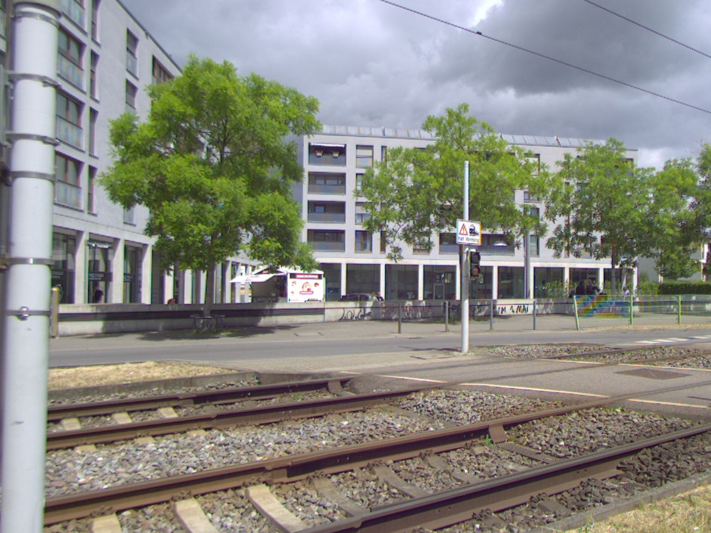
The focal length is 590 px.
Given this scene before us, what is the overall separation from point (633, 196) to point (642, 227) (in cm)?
256

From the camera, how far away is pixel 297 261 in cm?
1898

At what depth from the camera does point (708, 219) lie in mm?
25981

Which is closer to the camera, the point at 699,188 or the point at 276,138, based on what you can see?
the point at 276,138

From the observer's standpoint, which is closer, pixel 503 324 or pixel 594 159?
pixel 503 324

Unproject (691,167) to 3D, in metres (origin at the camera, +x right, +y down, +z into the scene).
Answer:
(16.62, -4.71, 27.72)

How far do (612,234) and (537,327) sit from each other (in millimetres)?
8698

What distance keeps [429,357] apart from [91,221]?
24800mm

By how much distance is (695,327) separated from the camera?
1786 centimetres

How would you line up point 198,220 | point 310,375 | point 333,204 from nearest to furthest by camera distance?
point 310,375, point 198,220, point 333,204

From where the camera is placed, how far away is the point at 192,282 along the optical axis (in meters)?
55.2

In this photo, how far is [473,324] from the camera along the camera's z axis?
741 inches

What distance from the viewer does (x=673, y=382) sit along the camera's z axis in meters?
7.98

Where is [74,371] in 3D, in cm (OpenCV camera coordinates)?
(-443, 160, 971)

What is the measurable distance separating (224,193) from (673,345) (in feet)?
37.9

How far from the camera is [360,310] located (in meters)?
22.4

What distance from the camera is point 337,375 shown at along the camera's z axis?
9433mm

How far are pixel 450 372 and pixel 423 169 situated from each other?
13862 mm

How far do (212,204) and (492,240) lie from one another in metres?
46.5

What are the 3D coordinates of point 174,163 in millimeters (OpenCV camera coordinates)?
(-4608, -2528, 15578)

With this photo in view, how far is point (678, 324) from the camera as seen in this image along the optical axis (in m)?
18.6

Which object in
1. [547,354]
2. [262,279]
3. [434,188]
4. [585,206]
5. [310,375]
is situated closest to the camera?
[310,375]

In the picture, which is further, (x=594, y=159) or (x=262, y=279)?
(x=262, y=279)
